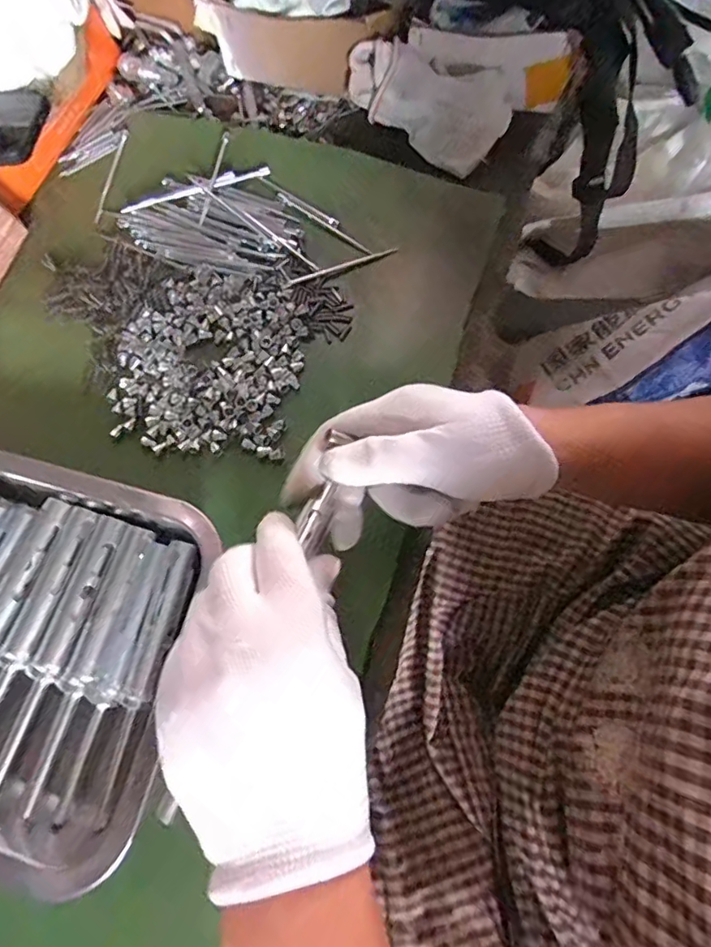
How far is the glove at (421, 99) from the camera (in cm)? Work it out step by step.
Edge pixels: (348, 77), (508, 126)
Actual size ≈ 12.9 cm
Size in pixels = √((508 - 348)² + (126 - 77)²) = 167 px
Focal length ≈ 530 px
Distance = focal length × actual size / size in pixels = 530 × 12.9 / 167 = 40.9 cm
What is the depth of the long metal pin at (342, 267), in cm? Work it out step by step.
Edge pixels: (289, 284), (397, 250)
Actual size ≈ 8.1 cm
Size in pixels = √((397 - 289)² + (284 - 250)²) = 113 px
Distance = focal length × actual size / size in pixels = 530 × 8.1 / 113 = 38.0 cm
